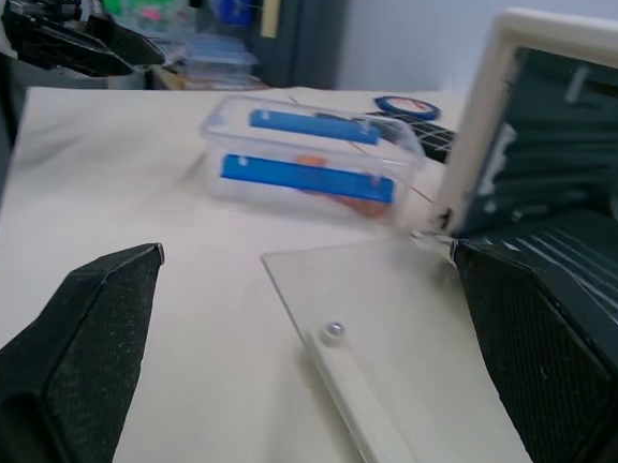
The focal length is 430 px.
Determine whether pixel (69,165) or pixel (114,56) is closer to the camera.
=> Pixel (114,56) is nearer.
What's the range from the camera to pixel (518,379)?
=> The depth is 7.6cm.
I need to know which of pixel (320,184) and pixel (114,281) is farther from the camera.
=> Pixel (320,184) is the farther one.
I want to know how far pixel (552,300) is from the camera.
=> Its depth is about 7.0cm.
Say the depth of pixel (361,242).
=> About 36.5cm from the camera.
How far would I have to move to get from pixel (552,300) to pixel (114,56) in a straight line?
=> Just about 36.1cm.
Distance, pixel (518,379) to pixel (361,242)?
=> Roughly 28.9cm.
